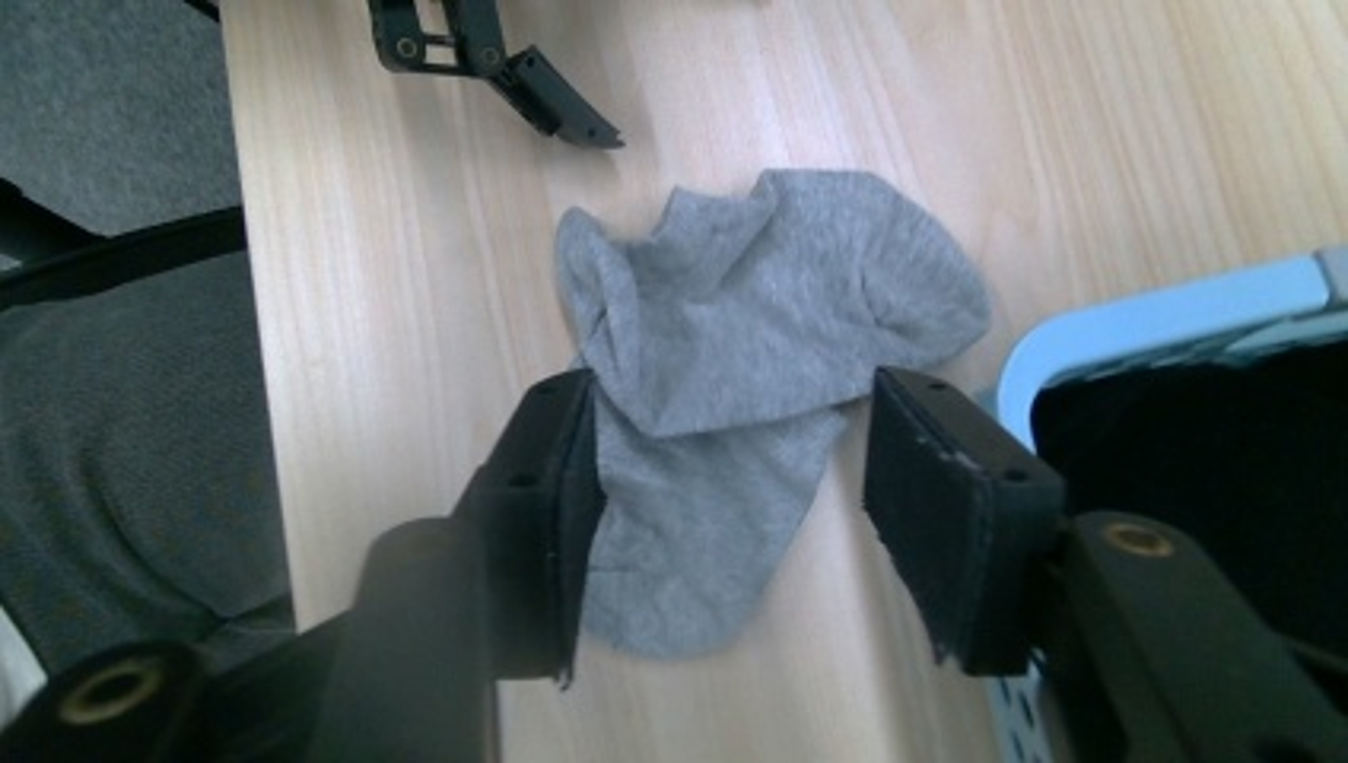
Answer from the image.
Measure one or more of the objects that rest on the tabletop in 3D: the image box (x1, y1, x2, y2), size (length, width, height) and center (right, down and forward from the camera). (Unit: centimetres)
gray cloth: [556, 172, 989, 658]; [14.1, 12.6, 3.2]; [3.0, 0.7, 20.3] cm

